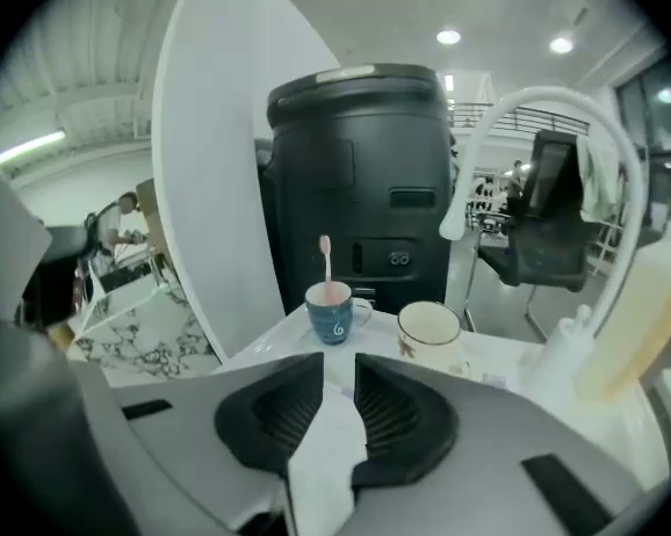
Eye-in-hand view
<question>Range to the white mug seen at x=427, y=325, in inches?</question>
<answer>7.3 inches</answer>
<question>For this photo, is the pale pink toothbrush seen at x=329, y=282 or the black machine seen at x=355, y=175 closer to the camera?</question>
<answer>the pale pink toothbrush</answer>
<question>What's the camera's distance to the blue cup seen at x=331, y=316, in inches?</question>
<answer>9.9 inches</answer>
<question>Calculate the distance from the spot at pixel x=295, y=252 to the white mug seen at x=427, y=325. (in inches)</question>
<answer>17.3 inches</answer>
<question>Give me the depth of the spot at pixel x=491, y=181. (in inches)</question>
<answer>139.0 inches</answer>
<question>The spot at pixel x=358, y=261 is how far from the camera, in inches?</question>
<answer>19.2 inches</answer>
